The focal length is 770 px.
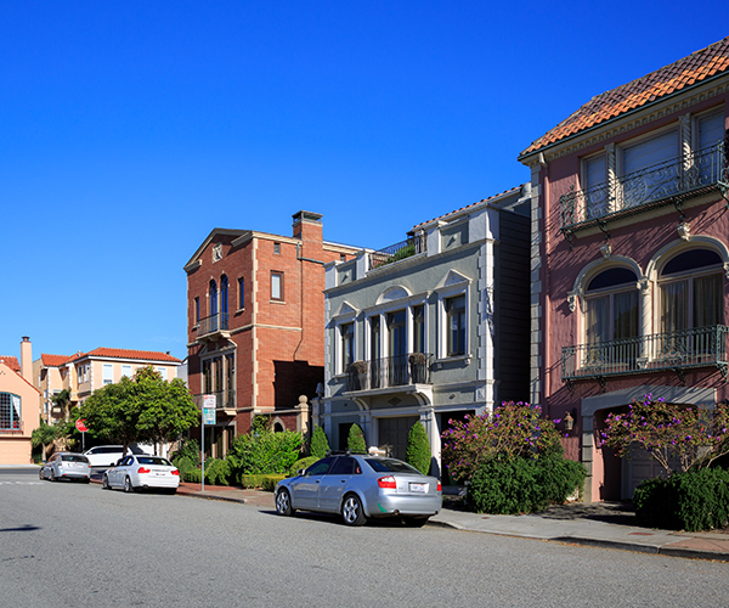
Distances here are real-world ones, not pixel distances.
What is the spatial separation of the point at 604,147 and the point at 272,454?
48.9ft

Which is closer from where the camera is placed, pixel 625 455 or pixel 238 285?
pixel 625 455

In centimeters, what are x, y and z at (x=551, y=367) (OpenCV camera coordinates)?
(456, 156, 1886)

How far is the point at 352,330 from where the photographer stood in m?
26.5

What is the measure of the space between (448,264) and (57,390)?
54.2 m

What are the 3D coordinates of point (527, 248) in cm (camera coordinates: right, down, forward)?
(462, -156, 2180)

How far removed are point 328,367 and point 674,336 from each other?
13550 mm

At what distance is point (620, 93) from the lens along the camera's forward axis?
19.6 metres

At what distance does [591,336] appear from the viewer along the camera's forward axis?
18.2 metres

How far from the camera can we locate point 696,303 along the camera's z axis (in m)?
16.1

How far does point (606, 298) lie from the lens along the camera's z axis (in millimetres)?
17984

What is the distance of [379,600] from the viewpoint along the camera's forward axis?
7.47 metres

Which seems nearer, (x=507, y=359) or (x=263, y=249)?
(x=507, y=359)

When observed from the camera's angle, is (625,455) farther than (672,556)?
Yes

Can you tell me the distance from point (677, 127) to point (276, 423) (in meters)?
19.1

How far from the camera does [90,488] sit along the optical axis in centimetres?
2808

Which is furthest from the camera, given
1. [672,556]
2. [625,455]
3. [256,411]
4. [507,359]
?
[256,411]

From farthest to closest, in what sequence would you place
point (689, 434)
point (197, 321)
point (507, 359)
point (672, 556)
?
point (197, 321) > point (507, 359) > point (689, 434) > point (672, 556)

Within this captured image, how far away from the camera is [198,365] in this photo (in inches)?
1481

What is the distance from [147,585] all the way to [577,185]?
1424 centimetres

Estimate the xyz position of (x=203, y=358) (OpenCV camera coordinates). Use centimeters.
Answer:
(-771, 259, 3691)

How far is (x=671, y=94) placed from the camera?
1642 cm

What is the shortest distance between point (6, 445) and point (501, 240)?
52.4 meters
